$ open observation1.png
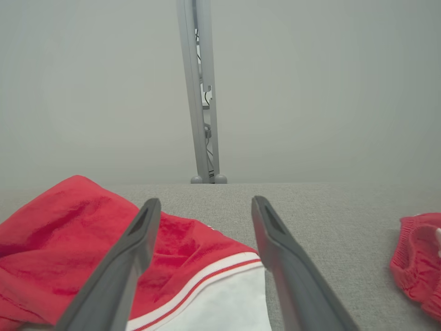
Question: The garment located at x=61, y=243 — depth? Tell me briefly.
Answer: 204 mm from the camera.

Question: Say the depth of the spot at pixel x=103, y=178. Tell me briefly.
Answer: It's roughly 725 mm from the lens.

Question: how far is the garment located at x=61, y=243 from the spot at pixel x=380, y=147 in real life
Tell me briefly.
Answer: I get 708 mm.

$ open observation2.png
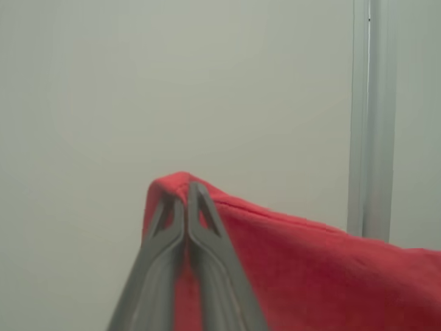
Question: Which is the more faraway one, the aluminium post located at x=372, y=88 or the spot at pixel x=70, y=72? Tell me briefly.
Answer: The aluminium post located at x=372, y=88 lies farther out.

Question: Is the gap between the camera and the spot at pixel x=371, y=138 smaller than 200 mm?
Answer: no

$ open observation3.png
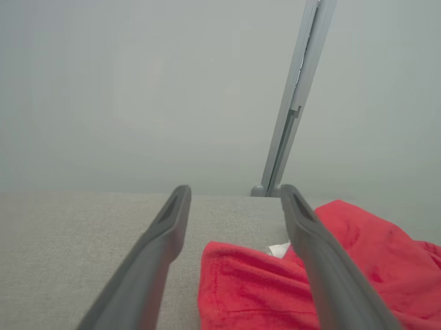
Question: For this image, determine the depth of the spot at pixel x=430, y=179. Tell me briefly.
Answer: It's about 769 mm away.

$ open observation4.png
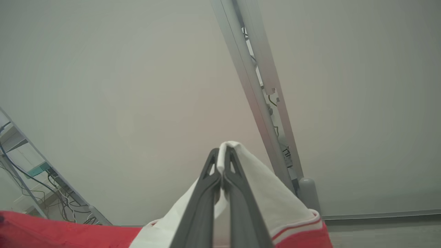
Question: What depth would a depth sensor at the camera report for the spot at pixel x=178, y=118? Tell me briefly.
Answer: 432 mm, roughly.

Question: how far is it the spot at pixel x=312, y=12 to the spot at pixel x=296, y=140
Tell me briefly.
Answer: Around 241 mm, point to point.

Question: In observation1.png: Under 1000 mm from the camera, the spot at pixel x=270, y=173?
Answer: yes

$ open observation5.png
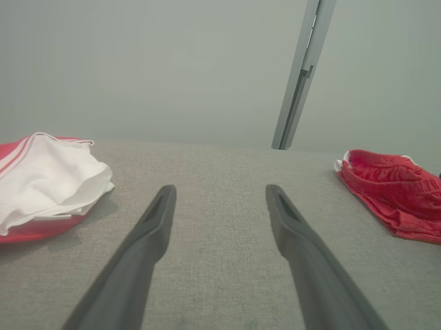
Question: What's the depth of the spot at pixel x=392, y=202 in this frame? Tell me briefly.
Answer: About 268 mm from the camera.

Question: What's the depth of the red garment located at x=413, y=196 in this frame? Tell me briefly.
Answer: The depth is 247 mm.

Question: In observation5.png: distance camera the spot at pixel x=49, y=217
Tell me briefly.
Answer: Approximately 189 mm.

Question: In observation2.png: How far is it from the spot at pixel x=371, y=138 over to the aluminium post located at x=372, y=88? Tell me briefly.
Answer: Estimated: 75 mm.

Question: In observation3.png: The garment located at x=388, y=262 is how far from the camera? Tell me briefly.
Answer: Approximately 217 mm.

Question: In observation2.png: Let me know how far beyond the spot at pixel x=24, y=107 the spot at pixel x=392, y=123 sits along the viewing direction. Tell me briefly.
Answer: I'd say 134 mm.

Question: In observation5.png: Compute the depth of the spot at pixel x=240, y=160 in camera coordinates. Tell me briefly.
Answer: Close to 372 mm.

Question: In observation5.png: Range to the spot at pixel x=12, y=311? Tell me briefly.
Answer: I'd estimate 152 mm.

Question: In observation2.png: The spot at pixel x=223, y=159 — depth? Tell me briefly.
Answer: About 411 mm.

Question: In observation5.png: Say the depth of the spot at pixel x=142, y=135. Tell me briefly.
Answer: Its depth is about 686 mm.

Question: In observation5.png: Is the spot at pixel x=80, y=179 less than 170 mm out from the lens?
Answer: no

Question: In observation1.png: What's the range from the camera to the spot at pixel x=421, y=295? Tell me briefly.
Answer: 187 mm, roughly.

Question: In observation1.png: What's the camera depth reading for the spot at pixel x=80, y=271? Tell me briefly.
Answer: Depth: 188 mm.

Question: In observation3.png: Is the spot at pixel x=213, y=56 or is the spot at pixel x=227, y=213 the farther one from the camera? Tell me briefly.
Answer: Probably the spot at pixel x=213, y=56.

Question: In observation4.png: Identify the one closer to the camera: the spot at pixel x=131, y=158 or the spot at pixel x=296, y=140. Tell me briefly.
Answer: It looks like the spot at pixel x=296, y=140 is nearer.

